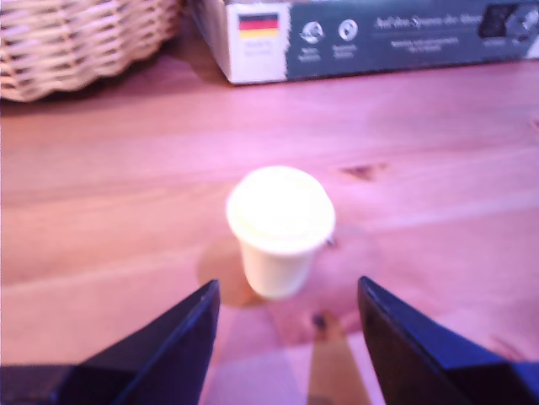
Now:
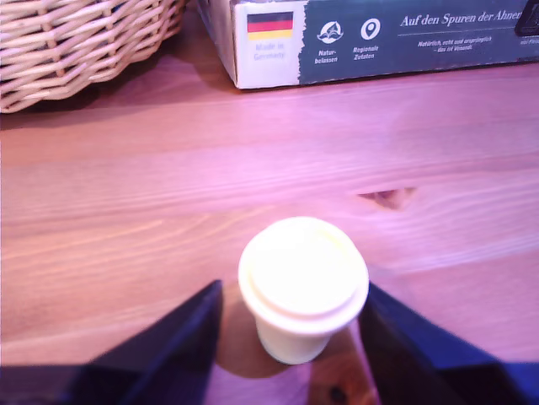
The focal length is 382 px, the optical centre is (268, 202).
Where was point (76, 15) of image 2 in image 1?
[86, 12]
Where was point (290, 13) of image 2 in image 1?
[276, 14]
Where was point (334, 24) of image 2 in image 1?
[315, 24]
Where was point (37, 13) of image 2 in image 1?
[53, 8]
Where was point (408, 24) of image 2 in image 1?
[381, 25]
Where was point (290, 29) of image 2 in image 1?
[276, 29]
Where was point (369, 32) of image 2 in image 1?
[346, 32]
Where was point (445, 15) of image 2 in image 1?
[414, 17]
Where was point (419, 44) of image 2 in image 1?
[392, 44]
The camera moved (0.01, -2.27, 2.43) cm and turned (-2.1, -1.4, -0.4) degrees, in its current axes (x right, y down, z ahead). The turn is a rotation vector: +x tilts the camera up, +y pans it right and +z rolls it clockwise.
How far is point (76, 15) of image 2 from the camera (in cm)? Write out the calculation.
Match in image 1: (86, 12)
Lens distortion: small
Corrected for the turn = (86, 12) rotated by (2.1, 1.4, 0.4) degrees = (95, -5)
Shift in y = -5 − 15 = -20 px
Pixels from centre = -5 − 202 = -207 px
Depth = (focal length × move down − pixels from centre × move ahead) ÷ shift = (382 × (-2.27) − (-207) × 2.43) ÷ (-20) = (-867.14 − (-503.01)) ÷ (-20) = -364.13 ÷ (-20) = 18.2 cm
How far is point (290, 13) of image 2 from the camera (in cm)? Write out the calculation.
Match in image 1: (276, 14)
Lens distortion: small
Corrected for the turn = (276, 14) rotated by (2.1, 1.4, 0.4) degrees = (287, -4)
Shift in y = -4 − 13 = -17 px
Pixels from centre = -4 − 202 = -206 px
Depth = (focal length × move down − pixels from centre × move ahead) ÷ shift = (382 × (-2.27) − (-206) × 2.43) ÷ (-17) = (-867.14 − (-500.58)) ÷ (-17) = -366.56 ÷ (-17) = 21.6 cm
